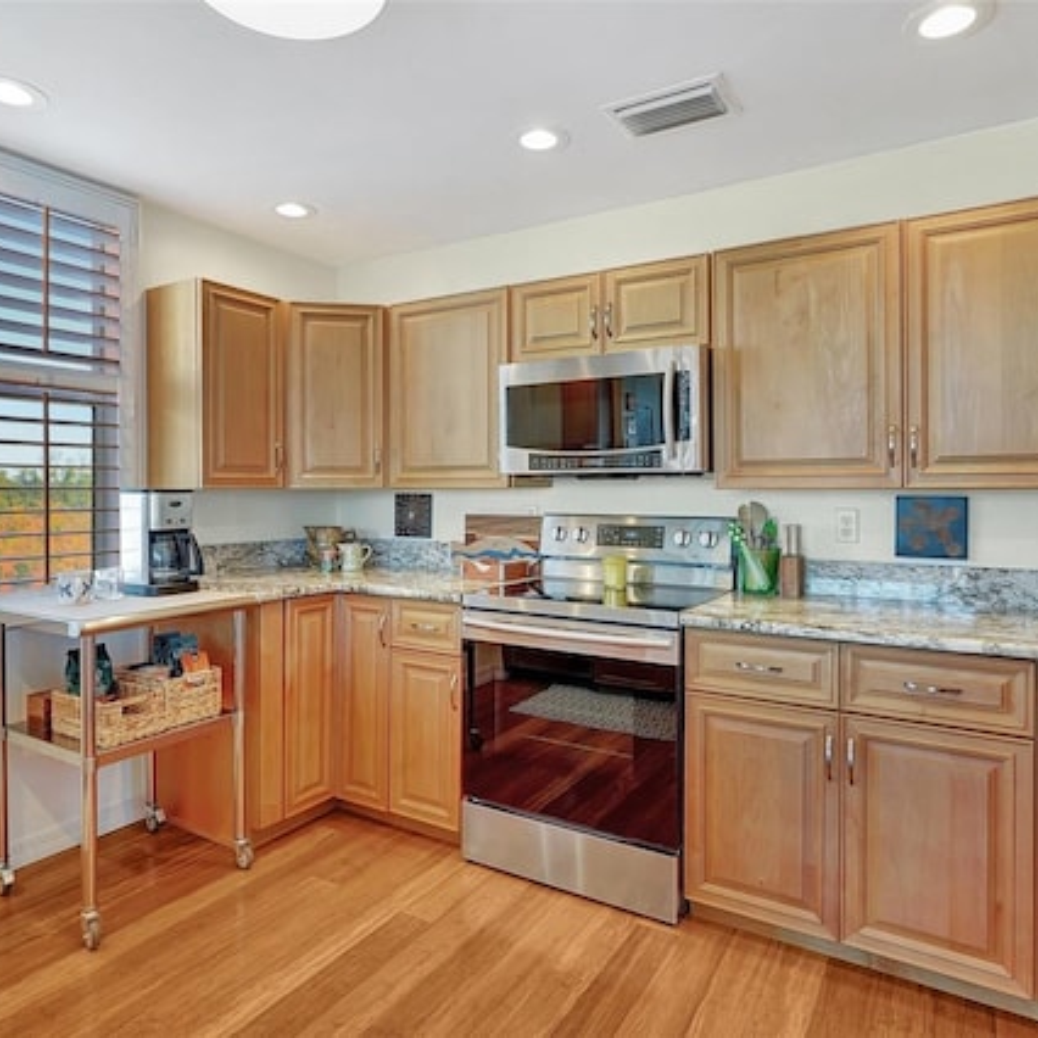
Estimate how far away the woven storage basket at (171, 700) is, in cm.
259.6
